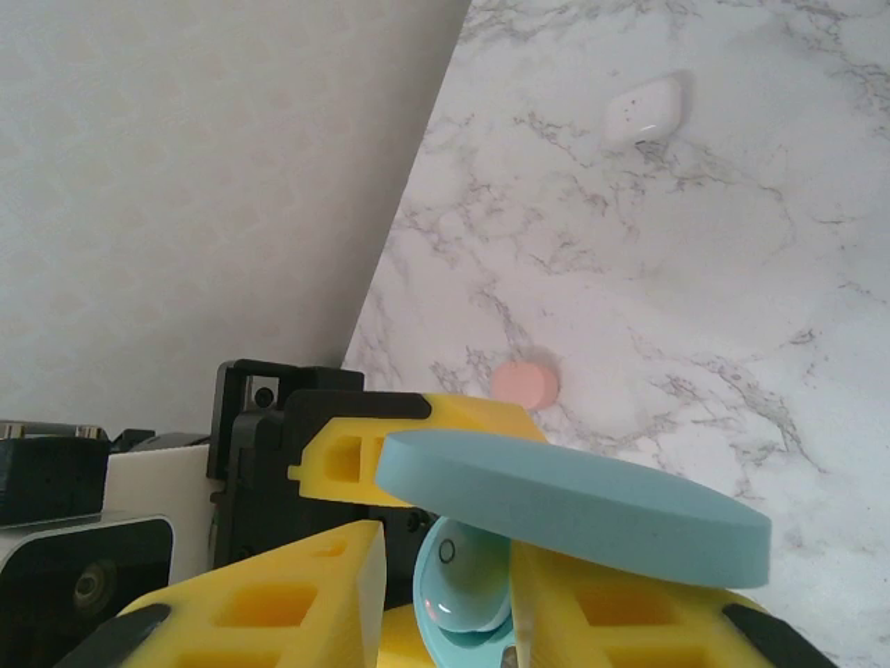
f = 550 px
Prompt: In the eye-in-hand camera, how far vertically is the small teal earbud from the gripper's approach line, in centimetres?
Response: Should be 1.9 cm down.

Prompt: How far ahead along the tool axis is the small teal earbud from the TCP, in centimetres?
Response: 0.8 cm or so.

